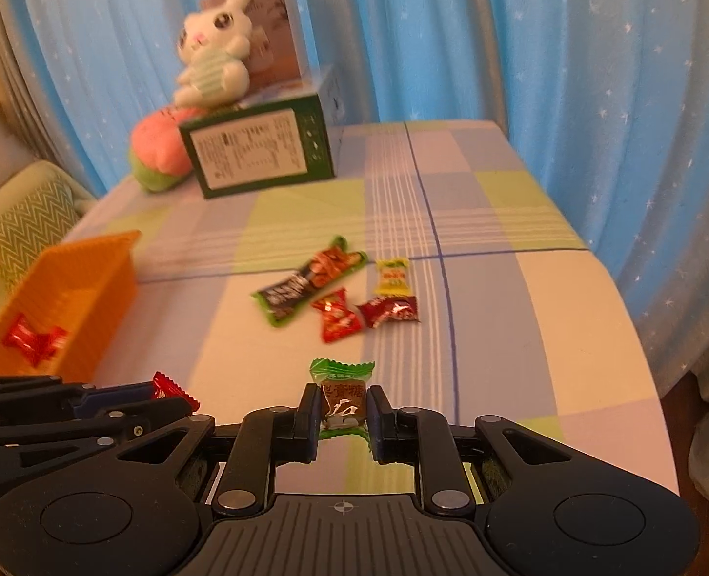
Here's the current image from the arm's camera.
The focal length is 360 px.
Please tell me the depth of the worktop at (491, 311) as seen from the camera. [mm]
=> around 296 millimeters
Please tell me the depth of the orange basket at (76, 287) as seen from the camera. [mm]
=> around 407 millimeters
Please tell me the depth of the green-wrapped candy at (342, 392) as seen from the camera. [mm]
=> around 137 millimeters
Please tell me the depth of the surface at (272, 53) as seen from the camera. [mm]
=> around 480 millimeters
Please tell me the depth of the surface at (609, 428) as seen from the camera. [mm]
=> around 202 millimeters
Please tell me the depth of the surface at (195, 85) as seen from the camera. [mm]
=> around 417 millimeters
